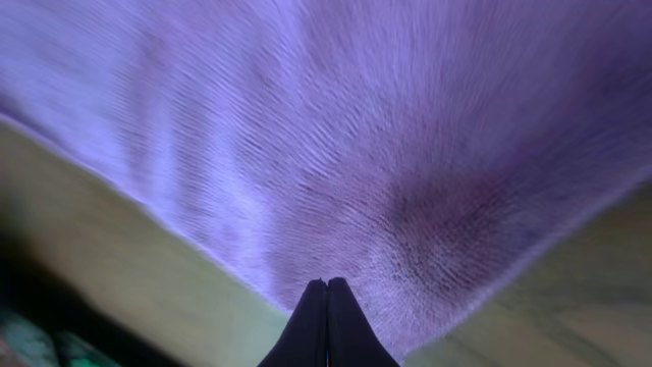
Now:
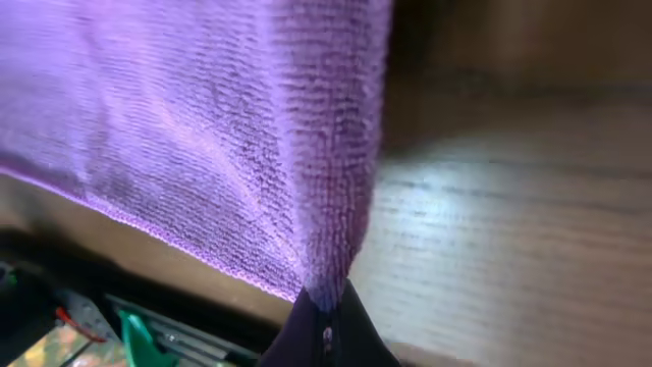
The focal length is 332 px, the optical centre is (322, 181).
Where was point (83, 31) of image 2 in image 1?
[196, 124]
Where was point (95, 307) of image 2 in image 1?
[46, 345]
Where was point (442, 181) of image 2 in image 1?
out of view
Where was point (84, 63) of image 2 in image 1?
[176, 146]
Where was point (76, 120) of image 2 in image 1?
[129, 181]
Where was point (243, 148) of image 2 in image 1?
hidden
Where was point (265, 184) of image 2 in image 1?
hidden
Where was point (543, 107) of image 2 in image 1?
out of view
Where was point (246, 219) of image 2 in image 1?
hidden
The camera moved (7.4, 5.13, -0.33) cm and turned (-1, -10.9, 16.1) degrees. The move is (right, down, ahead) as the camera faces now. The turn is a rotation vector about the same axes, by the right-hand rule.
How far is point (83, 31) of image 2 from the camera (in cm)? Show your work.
Same point in image 1: (196, 124)
Lens distortion: small
With the camera's turn undone = (196, 124) rotated by (1, 10.9, -16.1) degrees = (252, 148)
Parallax in x = 252 - 83 = 169 px
Pixels from centre = 252 - 322 = -70 px
Depth = (focal length * move right - pixels from centre * move ahead) / parallax = (332 * 7.4 - (-70) * (-0.33)) / 169 = (2456.8 - 23.1) / 169 = 2433.7 / 169 = 14.4 cm
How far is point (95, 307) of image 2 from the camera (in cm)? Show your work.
Same point in image 1: (46, 345)
Lens distortion: small
With the camera's turn undone = (46, 345) rotated by (1, 10.9, -16.1) degrees = (187, 374)
Parallax in x = 187 - 95 = 92 px
Pixels from centre = 187 - 322 = -135 px
Depth = (focal length * move right - pixels from centre * move ahead) / parallax = (332 * 7.4 - (-135) * (-0.33)) / 92 = (2456.8 - 44.55) / 92 = 2412.25 / 92 = 26.2 cm
